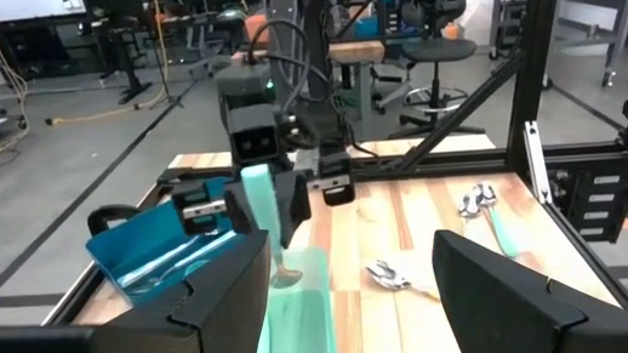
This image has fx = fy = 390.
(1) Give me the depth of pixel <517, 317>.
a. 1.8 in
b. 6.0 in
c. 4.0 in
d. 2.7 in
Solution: d. 2.7 in
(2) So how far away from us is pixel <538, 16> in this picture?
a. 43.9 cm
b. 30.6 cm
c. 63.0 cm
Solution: c. 63.0 cm
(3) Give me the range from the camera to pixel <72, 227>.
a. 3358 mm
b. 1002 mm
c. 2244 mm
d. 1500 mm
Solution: c. 2244 mm
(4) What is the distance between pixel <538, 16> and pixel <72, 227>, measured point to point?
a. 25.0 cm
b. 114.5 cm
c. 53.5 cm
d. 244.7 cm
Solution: d. 244.7 cm
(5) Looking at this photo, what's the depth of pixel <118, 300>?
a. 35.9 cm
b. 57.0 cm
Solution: b. 57.0 cm
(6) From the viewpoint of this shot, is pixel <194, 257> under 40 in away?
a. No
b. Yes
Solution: b. Yes
